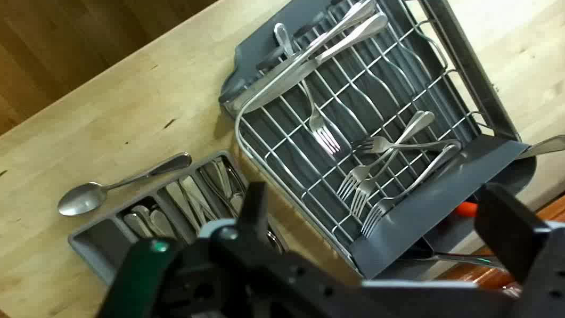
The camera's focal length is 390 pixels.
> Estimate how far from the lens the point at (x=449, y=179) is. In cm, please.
61.2
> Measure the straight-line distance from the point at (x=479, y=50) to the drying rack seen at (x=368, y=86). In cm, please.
20.4
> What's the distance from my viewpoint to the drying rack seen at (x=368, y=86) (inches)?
22.8
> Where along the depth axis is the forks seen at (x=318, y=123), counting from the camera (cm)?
57.6
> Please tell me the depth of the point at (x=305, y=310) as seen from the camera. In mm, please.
80
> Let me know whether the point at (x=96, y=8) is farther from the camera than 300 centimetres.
No
